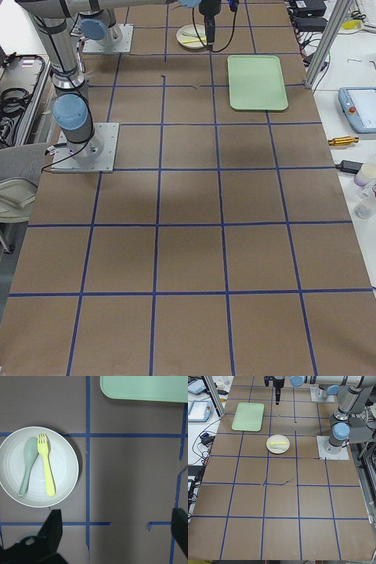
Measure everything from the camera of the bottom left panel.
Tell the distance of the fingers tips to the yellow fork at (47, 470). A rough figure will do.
~34 cm.
